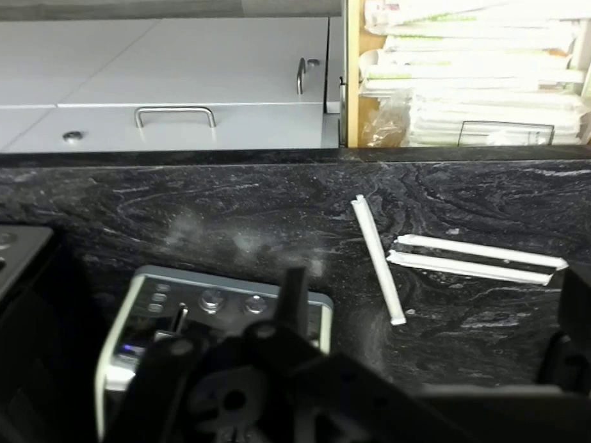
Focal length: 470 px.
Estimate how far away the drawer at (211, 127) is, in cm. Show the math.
True span ≈ 41.9 cm
Edges: (29, 130), (322, 126)
Span in pixels = √((322 - 29)² + (130 - 126)²) = 293 px
Distance from the camera = focal length × true span / span in pixels = 470 × 41.9 / 293 = 67.2 cm
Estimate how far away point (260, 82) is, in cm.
81.9
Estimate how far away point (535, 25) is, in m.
0.589
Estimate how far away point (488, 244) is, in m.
0.634
